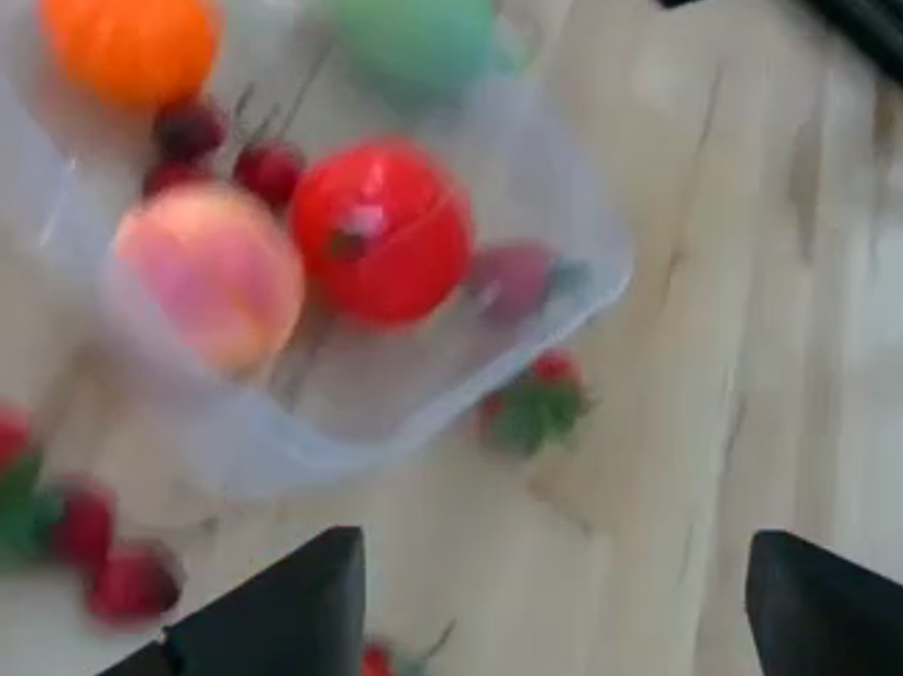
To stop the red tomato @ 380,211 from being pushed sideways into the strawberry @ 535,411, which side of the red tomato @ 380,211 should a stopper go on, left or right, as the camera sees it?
right
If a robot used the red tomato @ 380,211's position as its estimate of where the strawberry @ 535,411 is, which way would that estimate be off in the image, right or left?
left
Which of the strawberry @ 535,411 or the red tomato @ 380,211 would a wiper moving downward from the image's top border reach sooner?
the red tomato
